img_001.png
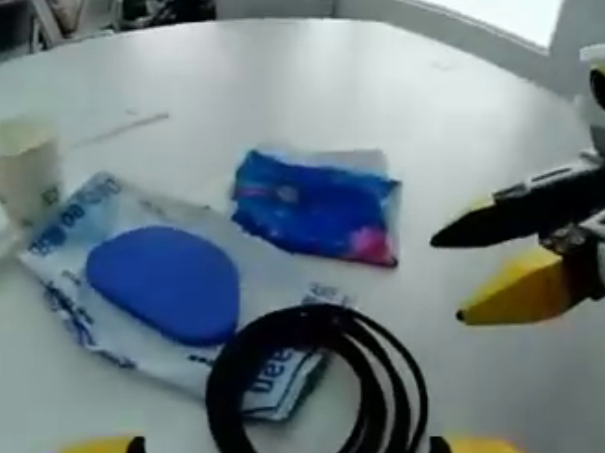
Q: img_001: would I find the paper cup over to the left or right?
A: left
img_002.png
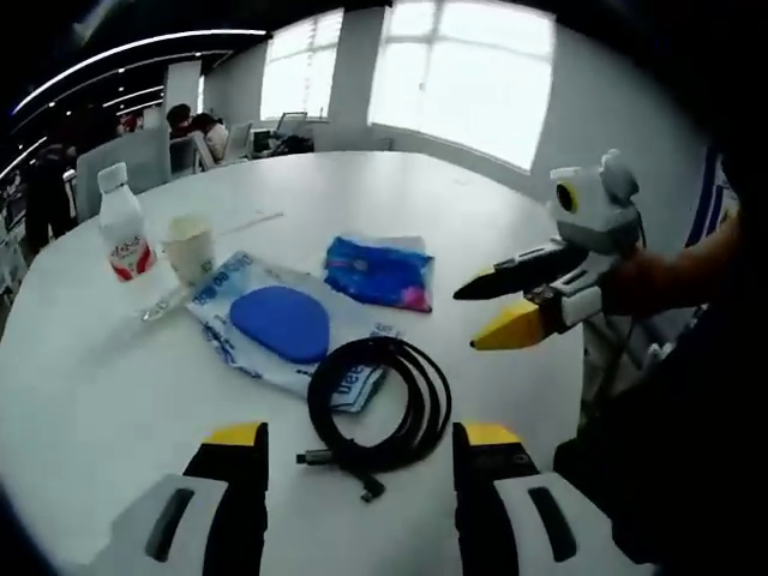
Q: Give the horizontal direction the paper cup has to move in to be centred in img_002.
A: right
